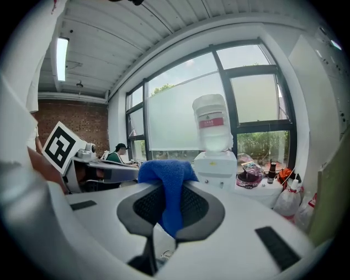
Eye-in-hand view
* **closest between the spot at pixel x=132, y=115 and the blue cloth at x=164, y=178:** blue cloth at x=164, y=178
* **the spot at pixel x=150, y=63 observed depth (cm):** 131.9
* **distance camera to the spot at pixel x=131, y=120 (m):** 2.345
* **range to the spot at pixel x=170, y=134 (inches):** 63.1
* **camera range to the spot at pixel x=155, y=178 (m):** 0.097
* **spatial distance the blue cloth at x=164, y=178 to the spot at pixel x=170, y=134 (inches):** 59.8
